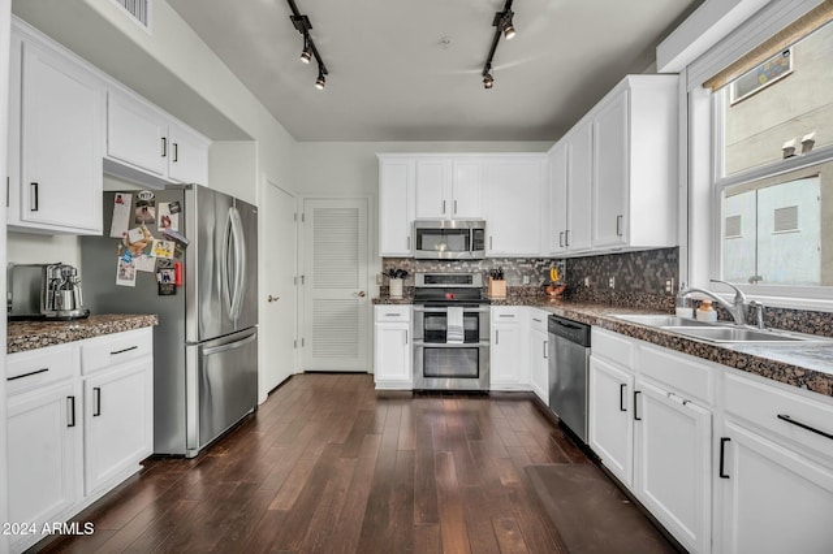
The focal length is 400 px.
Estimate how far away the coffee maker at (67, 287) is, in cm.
208.6
